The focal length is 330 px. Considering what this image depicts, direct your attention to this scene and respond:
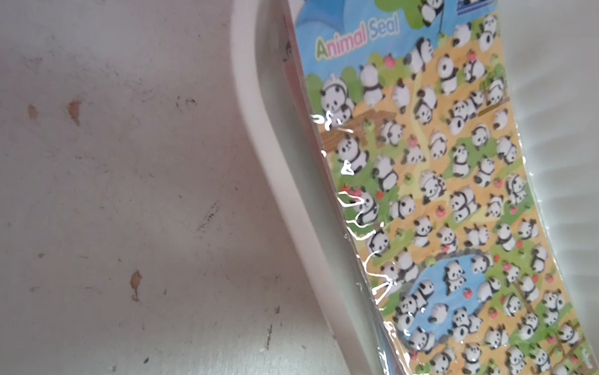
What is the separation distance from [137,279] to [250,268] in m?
0.043

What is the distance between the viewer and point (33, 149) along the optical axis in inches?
5.22

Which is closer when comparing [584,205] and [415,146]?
[415,146]

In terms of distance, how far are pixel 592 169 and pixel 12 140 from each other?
248mm

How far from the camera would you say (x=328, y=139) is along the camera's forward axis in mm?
120

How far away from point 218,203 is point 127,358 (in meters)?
0.065

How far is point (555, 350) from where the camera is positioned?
0.145m

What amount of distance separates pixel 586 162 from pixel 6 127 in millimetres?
248

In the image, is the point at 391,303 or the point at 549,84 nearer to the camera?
the point at 391,303

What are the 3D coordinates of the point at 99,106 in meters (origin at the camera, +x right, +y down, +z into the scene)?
(-0.073, -0.028, 0.138)

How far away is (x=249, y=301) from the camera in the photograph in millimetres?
143

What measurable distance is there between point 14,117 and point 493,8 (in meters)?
0.187

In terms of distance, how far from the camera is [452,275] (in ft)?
0.449

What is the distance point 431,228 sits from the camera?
0.444 feet

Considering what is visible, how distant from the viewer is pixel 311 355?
147 mm

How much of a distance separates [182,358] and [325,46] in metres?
0.124

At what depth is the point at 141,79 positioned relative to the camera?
0.142 metres

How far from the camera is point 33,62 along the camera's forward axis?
5.33 inches

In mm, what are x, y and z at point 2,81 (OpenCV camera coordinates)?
(-101, -33, 133)

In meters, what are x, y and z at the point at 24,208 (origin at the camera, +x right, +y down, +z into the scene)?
(-0.095, 0.008, 0.130)

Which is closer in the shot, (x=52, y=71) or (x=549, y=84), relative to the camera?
(x=52, y=71)
